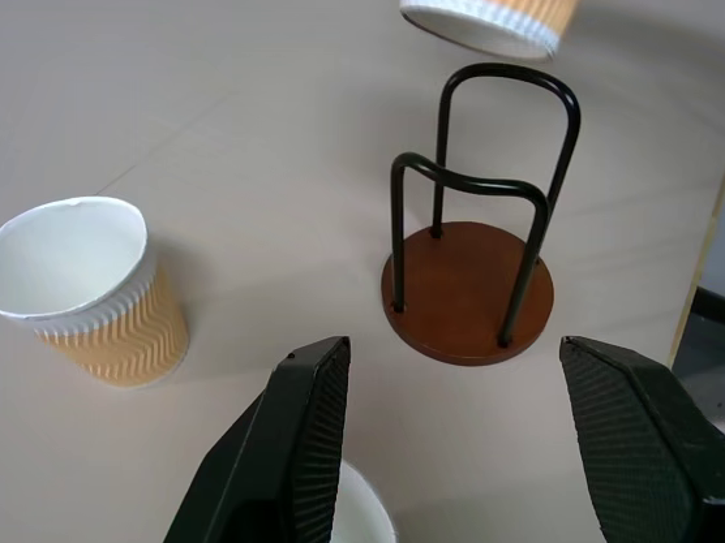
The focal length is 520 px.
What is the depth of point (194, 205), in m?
0.370
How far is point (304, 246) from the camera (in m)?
0.346
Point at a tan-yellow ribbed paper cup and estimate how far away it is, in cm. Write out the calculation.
Pixel: (73, 272)
Endpoints: (41, 205), (112, 384)
Span in pixels = √((112 − 41)² + (384 − 205)²) = 193 px
True span ≈ 9.6 cm
Depth = focal length × true span ÷ span in pixels = 520 × 9.6 ÷ 193 = 25.9 cm
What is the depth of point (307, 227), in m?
0.356
